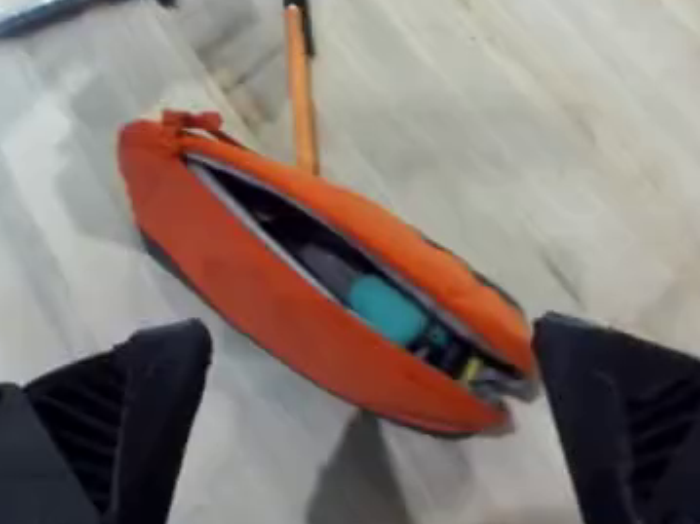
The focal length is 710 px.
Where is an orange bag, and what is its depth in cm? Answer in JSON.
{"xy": [231, 207], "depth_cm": 30.3}
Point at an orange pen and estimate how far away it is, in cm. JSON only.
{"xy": [301, 47], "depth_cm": 41.8}
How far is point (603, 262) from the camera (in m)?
0.362
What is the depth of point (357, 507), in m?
0.355
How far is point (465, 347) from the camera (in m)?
0.343
